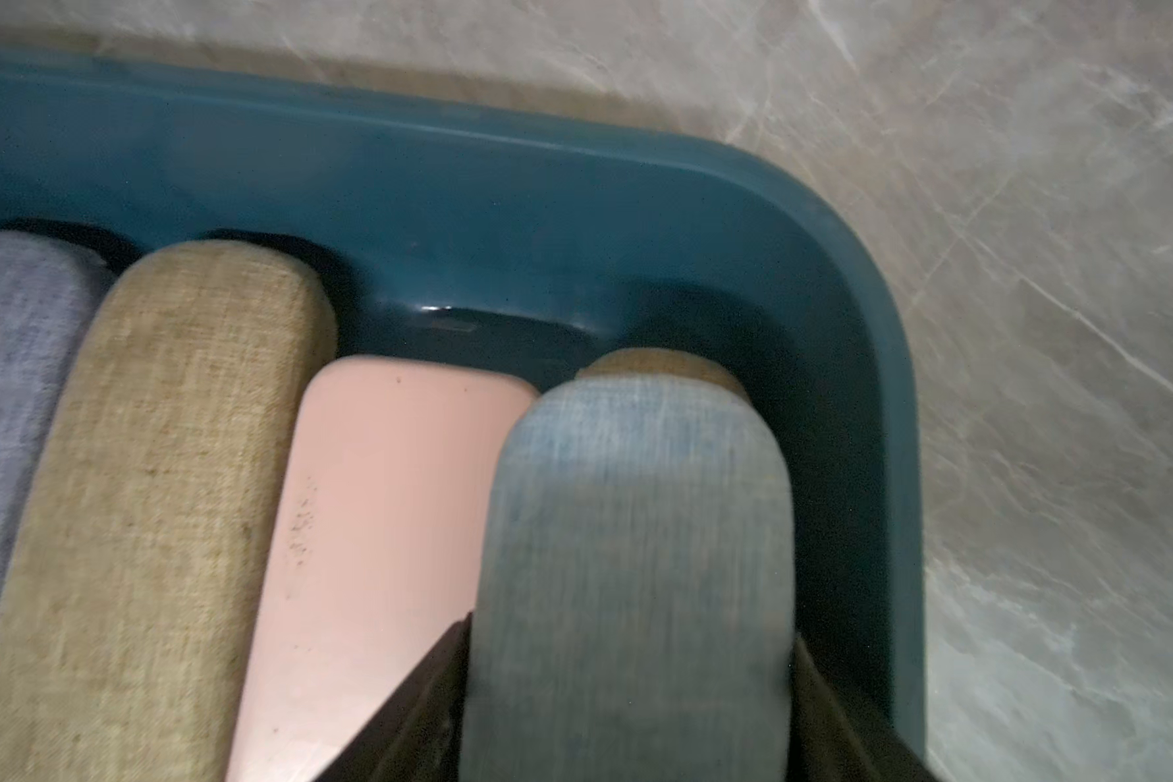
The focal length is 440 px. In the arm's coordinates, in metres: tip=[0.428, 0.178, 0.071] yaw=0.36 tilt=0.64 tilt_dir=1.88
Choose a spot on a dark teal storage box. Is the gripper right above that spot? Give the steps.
Dark teal storage box: at (521, 242)
Spot straight below the gripper: (616, 647)
Error right in the picture ~ -0.026 m
Error up in the picture ~ 0.094 m
Picture right, in the arm's axes = (cos(yaw), sin(yaw)) = (cos(0.36), sin(0.36)) = (0.936, 0.352)
Picture up, in the arm's axes = (-sin(yaw), cos(yaw)) = (-0.352, 0.936)
Move = error right * picture right + error up * picture up = -0.026 * (0.936, 0.352) + 0.094 * (-0.352, 0.936) = (-0.057, 0.079) m
Goal = tip + move = (0.428, 0.178) + (-0.057, 0.079) = (0.371, 0.257) m
Length of the move = sqrt((-0.057)**2 + 0.079**2) = 0.097 m
Lined up (within 0.02 m)? 0.097 >= 0.02, so no
